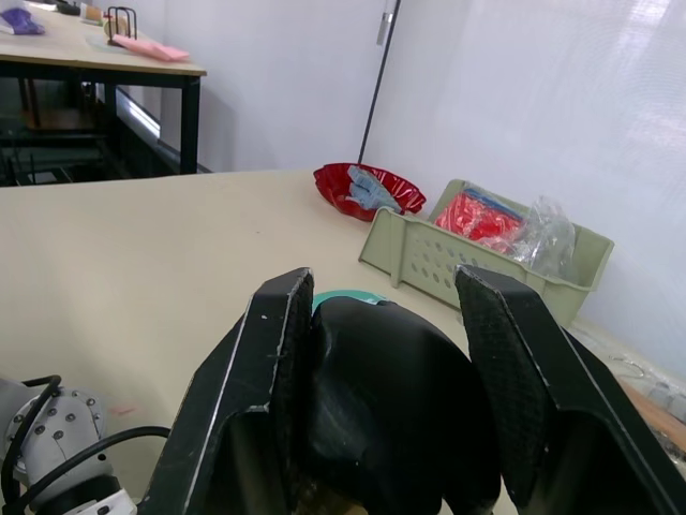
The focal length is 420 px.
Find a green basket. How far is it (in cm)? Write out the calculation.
Pixel: (420, 254)
Opposite edges: (376, 213), (586, 294)
Size in pixels = sqrt((586 - 376)^2 + (294 - 213)^2) = 225 px
True size: about 29.0 cm
Depth = focal length * true size / size in pixels = 420 * 29.0 / 225 = 54.1 cm
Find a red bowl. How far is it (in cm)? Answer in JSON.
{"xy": [332, 179], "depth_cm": 86.5}
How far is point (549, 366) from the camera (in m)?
0.060
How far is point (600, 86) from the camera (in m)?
0.679
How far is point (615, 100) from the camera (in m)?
0.665
